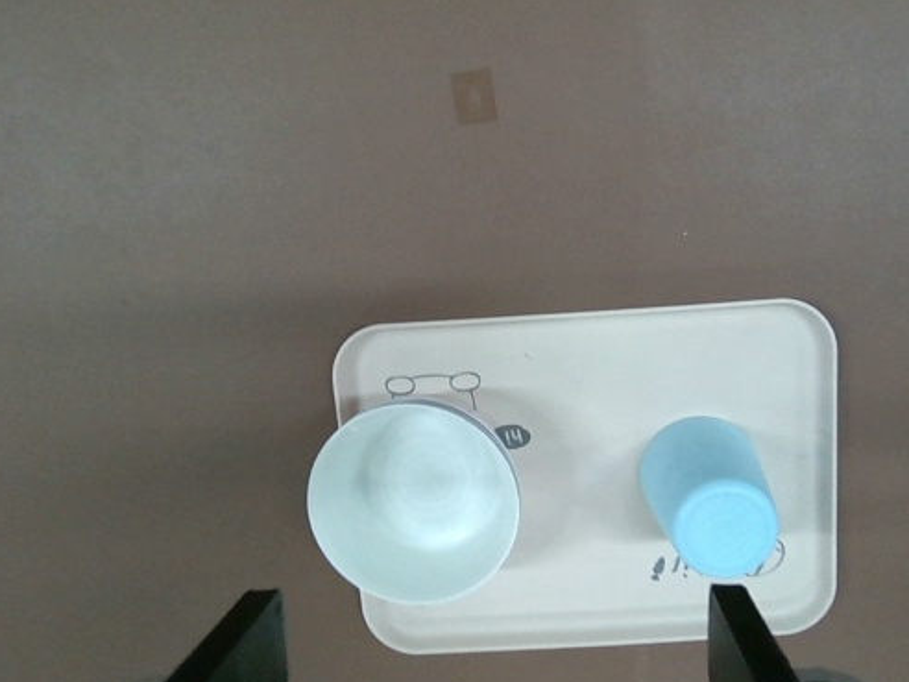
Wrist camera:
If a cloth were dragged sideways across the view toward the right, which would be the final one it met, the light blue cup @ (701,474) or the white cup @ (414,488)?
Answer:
the light blue cup
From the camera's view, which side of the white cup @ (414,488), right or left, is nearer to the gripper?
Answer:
right
